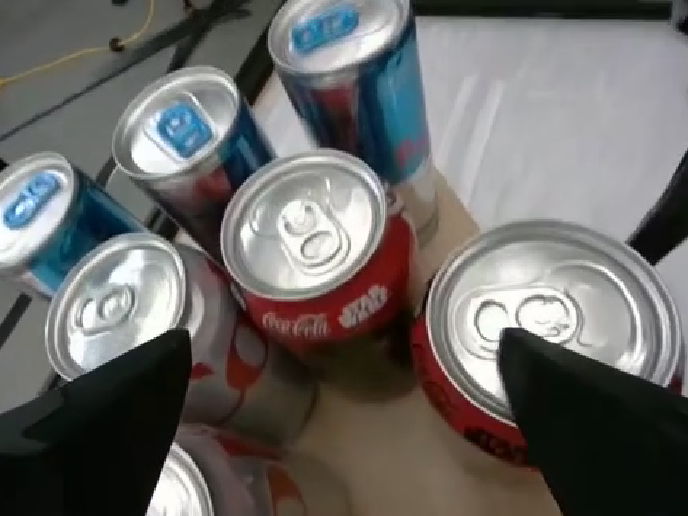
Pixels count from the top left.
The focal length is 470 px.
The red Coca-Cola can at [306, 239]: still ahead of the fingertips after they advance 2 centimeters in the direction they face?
yes

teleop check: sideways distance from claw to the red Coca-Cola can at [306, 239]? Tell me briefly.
From here, 0.8 centimeters to the left.

